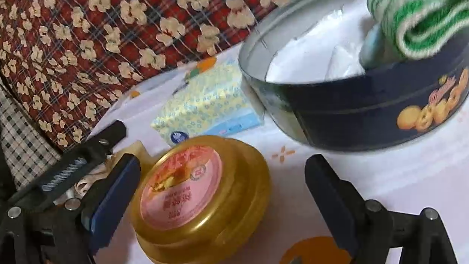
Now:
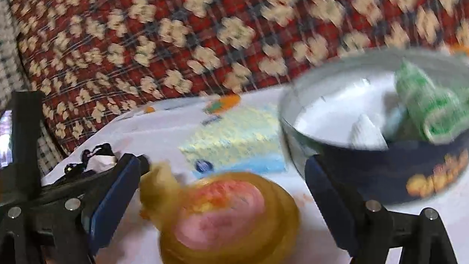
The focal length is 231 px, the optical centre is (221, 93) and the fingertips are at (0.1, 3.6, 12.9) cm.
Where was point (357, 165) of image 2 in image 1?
[335, 103]
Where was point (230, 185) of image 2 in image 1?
[191, 153]
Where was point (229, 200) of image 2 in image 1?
[190, 170]
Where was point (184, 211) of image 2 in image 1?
[150, 190]
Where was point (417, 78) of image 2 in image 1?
out of view
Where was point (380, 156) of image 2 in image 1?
[359, 87]
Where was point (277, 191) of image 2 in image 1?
[240, 150]
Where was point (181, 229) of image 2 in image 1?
[147, 211]
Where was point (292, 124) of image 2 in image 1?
[257, 73]
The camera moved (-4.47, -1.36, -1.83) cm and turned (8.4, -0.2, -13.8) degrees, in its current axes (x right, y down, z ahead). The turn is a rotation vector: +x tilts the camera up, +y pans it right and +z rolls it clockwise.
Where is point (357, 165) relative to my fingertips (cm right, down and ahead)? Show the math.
In image 1: (335, 103)
Lens distortion: too large to triangulate
Depth ≈ 15.2 cm
Right of the camera ≈ 10.6 cm
Down from the camera ≈ 5.7 cm
Offset = (right, down, depth) − fingertips = (10.6, 5.7, 15.2) − (0.1, 3.6, 12.9) = (10.5, 2.1, 2.3) cm
Would closing now pinch that exact spot? no
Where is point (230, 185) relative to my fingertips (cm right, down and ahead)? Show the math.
In image 1: (191, 153)
Lens distortion: small
With the camera's turn undone = (191, 153) rotated by (-8.4, 0.2, 13.8) degrees = (172, 181)
Shift in x = 172 − 230 = -58 px
Pixels from centre = 172 − 221 = -49 px
Depth = (focal length × move right − pixels from centre × move ahead) / shift = (231 × (-4.47) − (-49) × (-1.83)) / (-58) = (-1032.57 − 89.67) / (-58) = -1122.24 / (-58) = 19.3 cm
Right of the camera ≈ 0.8 cm
Down from the camera ≈ 8.1 cm
Offset = (right, down, depth) − fingertips = (0.8, 8.1, 19.3) − (0.1, 3.6, 12.9) = (0.7, 4.5, 6.4) cm
Would closing now pinch that exact spot? no
